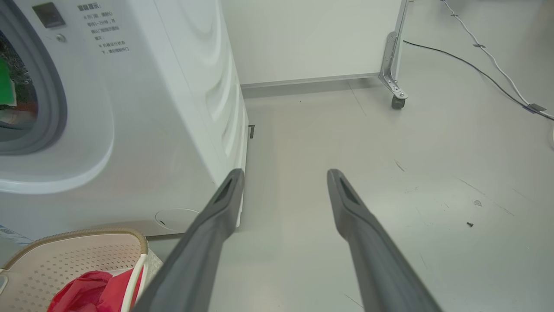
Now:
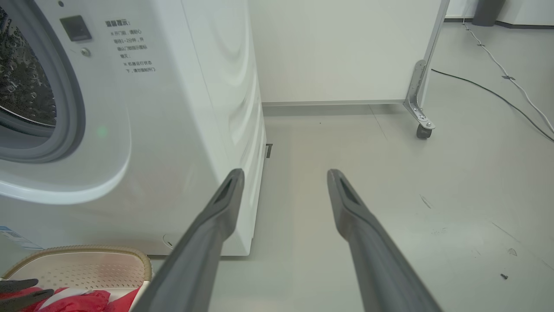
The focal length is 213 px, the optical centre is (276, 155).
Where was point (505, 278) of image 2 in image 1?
[471, 225]
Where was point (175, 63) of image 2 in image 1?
[147, 42]
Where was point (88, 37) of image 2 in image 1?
[62, 23]
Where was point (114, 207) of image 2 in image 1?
[104, 191]
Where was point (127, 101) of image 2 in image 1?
[105, 83]
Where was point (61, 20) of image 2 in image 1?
[34, 7]
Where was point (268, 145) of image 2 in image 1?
[250, 126]
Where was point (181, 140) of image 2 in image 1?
[161, 117]
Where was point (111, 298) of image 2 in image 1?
[112, 278]
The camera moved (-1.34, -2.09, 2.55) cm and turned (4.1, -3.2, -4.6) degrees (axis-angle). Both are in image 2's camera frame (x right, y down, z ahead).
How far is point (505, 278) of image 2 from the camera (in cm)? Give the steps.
In image 1: (471, 225)
Lens distortion: too large to triangulate
Depth by eye ≈ 40.4 cm
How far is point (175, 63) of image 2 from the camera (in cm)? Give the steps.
In image 1: (147, 42)
Lens distortion: small
With the camera's turn undone = (147, 42) rotated by (-4.1, 3.2, 4.6) degrees = (175, 55)
Shift in y = 55 − 63 = -8 px, too small to triangulate
Depth by eye ≈ 19.0 cm
